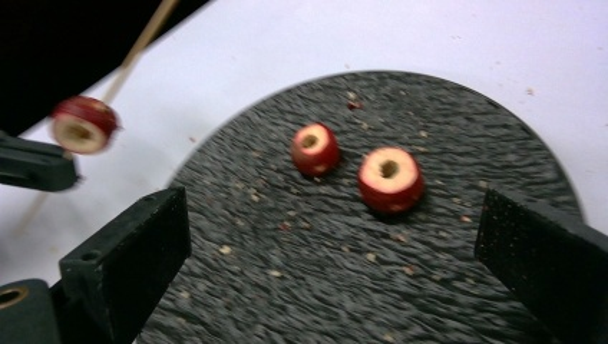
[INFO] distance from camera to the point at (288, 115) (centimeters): 21.6
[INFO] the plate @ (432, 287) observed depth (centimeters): 12.5
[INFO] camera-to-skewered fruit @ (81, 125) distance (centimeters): 16.4
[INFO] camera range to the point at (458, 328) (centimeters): 11.1
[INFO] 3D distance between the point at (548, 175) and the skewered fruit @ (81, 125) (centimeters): 22.3
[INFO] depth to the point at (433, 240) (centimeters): 13.8
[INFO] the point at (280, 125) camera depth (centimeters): 21.4
